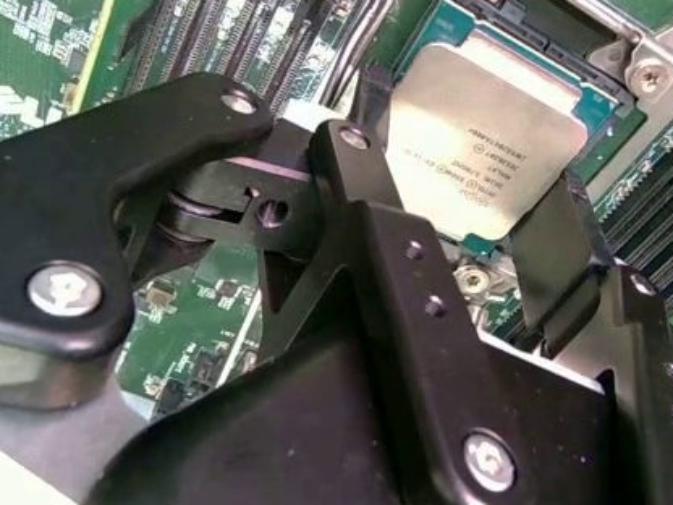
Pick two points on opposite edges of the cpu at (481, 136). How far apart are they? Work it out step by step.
Actual size ≈ 4.3 cm
Edges: (395, 85), (553, 180)
Size in the image = √((553 − 395)² + (180 − 85)²) = 184 px
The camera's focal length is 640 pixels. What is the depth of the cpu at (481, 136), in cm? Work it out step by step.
Distance = focal length × actual size ÷ size in the image = 640 × 4.3 ÷ 184 = 15.0 cm
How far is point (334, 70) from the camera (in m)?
0.14
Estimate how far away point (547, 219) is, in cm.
14.6
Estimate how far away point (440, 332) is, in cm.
7.5
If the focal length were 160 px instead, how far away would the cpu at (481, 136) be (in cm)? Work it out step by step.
Distance = focal length × actual size ÷ size in the image = 160 × 4.3 ÷ 184 = 3.7 cm
